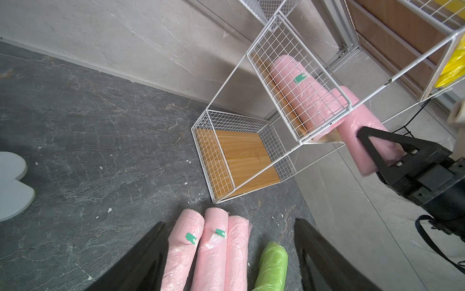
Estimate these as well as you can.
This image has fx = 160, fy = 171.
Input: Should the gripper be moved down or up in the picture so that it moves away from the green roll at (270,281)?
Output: up
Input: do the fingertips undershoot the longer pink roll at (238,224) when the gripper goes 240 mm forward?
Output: No.
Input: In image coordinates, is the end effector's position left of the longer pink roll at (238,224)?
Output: Yes.
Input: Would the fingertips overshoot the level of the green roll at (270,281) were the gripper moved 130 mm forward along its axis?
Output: Yes.
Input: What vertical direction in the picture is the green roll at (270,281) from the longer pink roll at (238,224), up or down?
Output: down
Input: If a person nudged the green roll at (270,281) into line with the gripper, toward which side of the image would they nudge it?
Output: left
